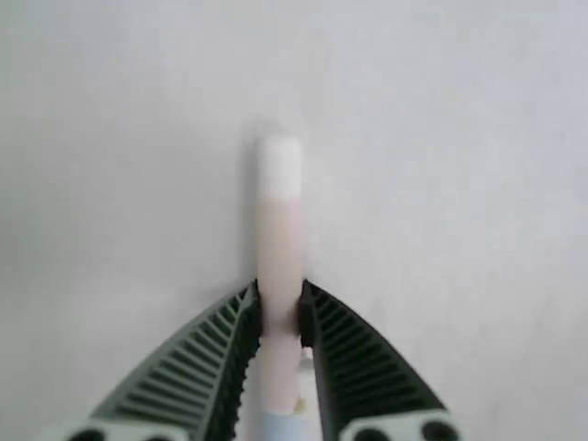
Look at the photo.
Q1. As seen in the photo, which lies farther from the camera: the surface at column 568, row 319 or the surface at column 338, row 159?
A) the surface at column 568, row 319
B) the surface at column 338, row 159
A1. A

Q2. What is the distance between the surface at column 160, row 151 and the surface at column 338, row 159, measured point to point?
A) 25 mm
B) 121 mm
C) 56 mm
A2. C

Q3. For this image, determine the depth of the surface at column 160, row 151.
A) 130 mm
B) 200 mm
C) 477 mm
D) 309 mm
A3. A

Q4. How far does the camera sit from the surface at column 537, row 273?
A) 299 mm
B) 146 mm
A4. B

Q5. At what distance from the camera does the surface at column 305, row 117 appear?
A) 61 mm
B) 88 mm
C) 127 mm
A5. C

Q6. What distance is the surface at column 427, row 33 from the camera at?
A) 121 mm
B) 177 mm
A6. A

